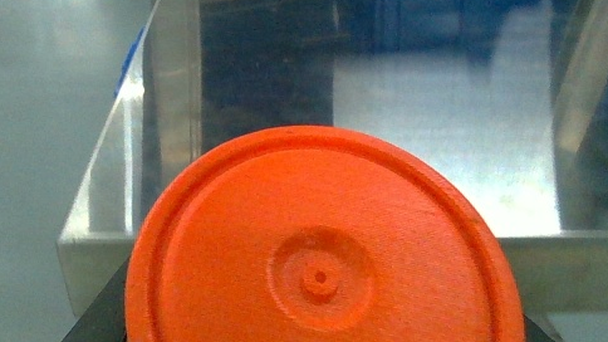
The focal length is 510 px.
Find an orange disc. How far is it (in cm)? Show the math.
Pixel: (315, 279)
Edge pixels: (128, 275), (511, 275)
Size in the image = 511 - 128 = 383 px
Actual size ≈ 4.9 cm
Depth = focal length · actual size / size in the image = 510 · 4.9 / 383 = 6.5 cm
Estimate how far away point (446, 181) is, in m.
0.07
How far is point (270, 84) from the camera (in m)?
0.31
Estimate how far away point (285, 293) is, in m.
0.06
